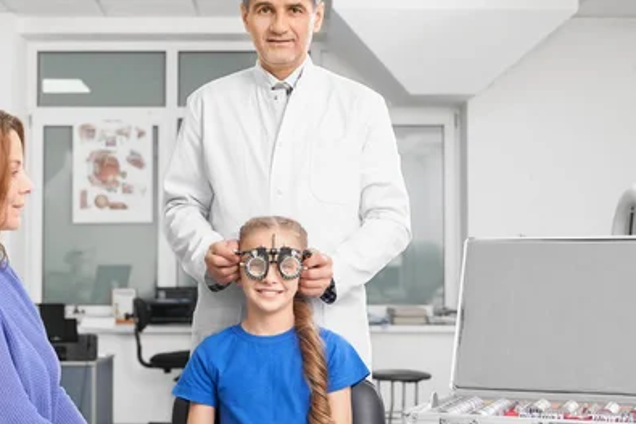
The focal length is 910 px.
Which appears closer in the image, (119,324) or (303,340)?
(303,340)

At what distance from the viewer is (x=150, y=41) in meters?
6.44

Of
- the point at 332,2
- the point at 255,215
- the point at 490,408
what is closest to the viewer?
the point at 490,408

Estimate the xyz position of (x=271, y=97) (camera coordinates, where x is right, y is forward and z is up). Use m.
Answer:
(-0.10, 1.92, 0.24)

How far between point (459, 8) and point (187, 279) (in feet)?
8.72

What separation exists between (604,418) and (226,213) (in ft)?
2.79

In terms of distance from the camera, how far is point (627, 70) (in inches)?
247

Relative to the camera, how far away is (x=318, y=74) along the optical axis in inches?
76.8

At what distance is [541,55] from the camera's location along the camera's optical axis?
6.28m

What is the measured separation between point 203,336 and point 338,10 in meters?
4.01

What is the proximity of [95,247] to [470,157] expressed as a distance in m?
2.71

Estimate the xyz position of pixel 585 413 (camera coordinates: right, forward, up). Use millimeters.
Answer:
(424, 1452, -320)

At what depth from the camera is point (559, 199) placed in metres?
6.24

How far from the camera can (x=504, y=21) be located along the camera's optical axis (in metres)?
5.65

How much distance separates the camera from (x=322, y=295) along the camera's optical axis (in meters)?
1.79

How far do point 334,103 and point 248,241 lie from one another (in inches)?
15.6

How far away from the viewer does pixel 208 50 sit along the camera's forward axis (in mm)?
6481

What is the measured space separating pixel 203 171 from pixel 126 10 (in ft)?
14.5

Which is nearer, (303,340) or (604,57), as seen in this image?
(303,340)

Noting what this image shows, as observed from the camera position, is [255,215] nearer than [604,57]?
Yes

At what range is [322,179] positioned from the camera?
1869 millimetres

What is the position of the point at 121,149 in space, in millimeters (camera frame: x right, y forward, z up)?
(-1391, 6411, 445)

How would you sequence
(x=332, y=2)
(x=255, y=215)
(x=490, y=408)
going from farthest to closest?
(x=332, y=2), (x=255, y=215), (x=490, y=408)
